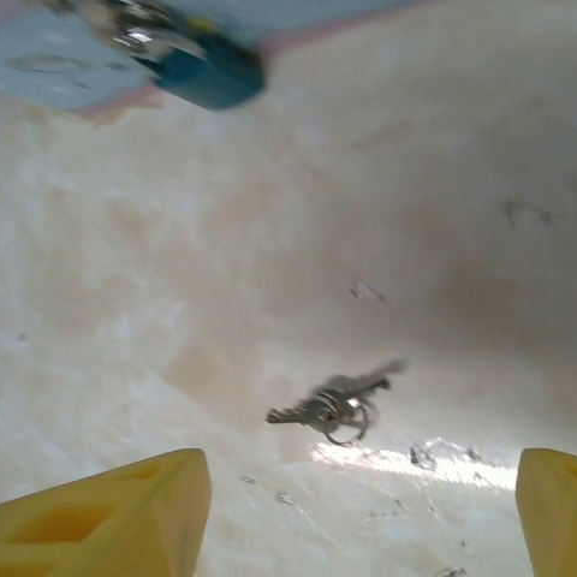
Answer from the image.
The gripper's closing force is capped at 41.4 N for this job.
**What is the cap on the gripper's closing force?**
The closing force is capped at 41.4 N.

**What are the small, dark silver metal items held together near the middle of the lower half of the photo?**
They look like small keys on a ring.

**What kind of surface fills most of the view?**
It is a shiny, cream and beige surface with a marble-like pattern.

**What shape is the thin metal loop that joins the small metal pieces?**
A round ring

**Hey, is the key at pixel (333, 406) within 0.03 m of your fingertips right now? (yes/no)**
no

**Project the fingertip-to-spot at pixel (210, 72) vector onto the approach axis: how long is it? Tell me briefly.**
0.084 m along the approach axis.

